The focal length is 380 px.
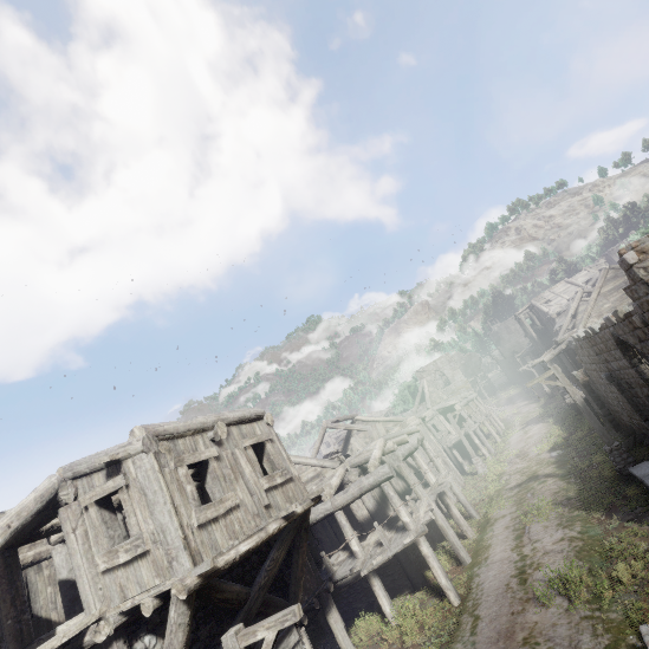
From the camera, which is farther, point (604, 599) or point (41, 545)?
point (41, 545)

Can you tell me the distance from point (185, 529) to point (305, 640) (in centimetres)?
635

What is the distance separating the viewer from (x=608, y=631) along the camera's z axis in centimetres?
833

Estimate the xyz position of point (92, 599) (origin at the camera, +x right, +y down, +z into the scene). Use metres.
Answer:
(-4.46, 5.33, 7.76)

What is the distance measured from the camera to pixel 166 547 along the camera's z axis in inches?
288

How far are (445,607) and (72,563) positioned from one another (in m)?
11.6

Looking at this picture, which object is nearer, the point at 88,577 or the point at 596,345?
the point at 88,577

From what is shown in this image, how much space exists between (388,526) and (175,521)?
11616 millimetres

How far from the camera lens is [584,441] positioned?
21.1 metres

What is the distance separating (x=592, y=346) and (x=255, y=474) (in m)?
15.0

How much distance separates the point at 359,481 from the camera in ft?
49.9

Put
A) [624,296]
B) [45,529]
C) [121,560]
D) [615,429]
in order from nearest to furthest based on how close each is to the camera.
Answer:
[121,560], [45,529], [615,429], [624,296]

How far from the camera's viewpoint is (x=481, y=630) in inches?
419

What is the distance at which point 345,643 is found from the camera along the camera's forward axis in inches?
499

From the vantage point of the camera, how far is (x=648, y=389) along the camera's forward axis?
534 inches

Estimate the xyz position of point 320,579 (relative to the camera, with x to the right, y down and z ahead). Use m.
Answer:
(-0.08, 8.74, 13.33)

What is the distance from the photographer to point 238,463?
390 inches

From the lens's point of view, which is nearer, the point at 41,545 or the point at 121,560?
the point at 121,560

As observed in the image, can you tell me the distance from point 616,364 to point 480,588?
9.97 meters

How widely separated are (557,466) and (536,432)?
12446mm

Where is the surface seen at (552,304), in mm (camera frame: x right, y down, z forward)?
(26342, -2277, 42260)

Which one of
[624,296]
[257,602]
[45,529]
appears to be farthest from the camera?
[624,296]

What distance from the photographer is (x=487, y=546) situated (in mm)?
15215
